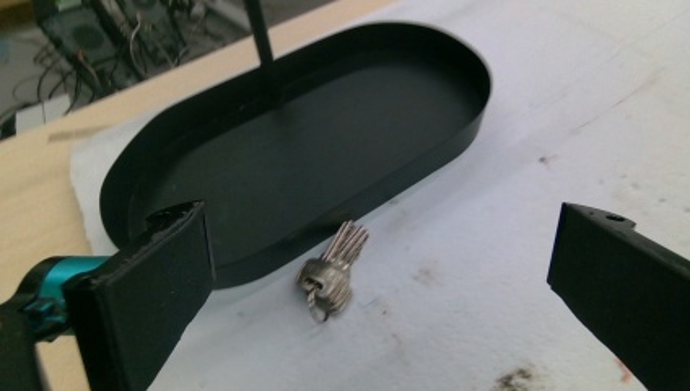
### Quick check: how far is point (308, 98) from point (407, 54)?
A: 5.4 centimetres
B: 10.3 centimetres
B

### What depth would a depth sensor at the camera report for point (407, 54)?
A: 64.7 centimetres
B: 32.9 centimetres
B

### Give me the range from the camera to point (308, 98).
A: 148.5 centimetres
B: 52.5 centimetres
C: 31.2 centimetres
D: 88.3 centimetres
C

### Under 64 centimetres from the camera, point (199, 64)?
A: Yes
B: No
A

